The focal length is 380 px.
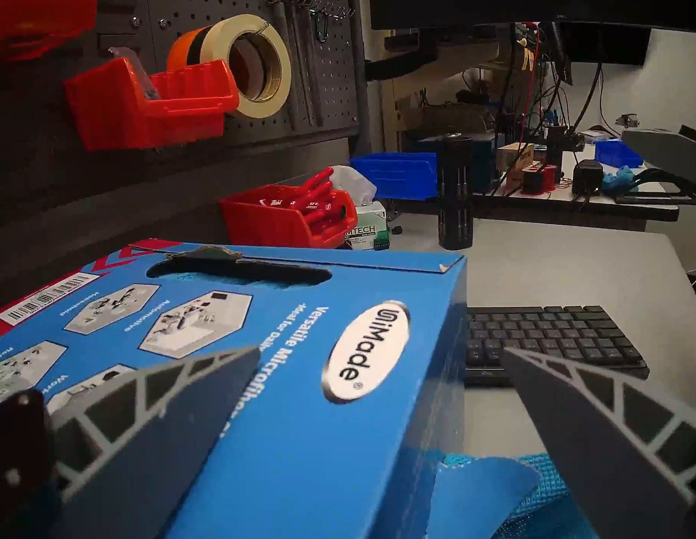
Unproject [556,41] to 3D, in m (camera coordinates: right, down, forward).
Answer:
(0.742, -0.818, 1.165)

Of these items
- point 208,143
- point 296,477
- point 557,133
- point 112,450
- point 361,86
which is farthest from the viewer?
point 557,133

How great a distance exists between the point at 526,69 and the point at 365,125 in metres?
0.852

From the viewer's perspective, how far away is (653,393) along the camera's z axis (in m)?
0.066

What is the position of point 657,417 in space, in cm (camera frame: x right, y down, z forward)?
(6.0, 3.0, 6.2)

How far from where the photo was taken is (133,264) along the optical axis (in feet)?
0.751

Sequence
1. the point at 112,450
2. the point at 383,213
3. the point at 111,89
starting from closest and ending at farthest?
the point at 112,450 < the point at 111,89 < the point at 383,213

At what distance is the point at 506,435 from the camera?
0.294 meters

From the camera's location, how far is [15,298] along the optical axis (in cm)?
32.2

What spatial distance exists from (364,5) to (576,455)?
92.7cm

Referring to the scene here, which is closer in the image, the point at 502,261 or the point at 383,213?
the point at 502,261

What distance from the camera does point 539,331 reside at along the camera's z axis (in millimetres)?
377

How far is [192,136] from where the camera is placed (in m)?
0.337

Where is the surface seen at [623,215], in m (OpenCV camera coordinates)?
(0.658, -0.125, 0.800)

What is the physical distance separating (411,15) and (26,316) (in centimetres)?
62.8

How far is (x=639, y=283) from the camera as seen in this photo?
1.583 feet

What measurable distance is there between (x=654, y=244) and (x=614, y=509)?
74.9 centimetres

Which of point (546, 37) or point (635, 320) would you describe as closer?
point (635, 320)

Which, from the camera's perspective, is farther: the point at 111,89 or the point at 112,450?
the point at 111,89

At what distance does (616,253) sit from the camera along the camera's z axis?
585 mm

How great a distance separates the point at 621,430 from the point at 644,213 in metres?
0.981

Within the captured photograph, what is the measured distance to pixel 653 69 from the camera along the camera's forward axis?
5.356ft

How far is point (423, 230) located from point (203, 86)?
1.781ft
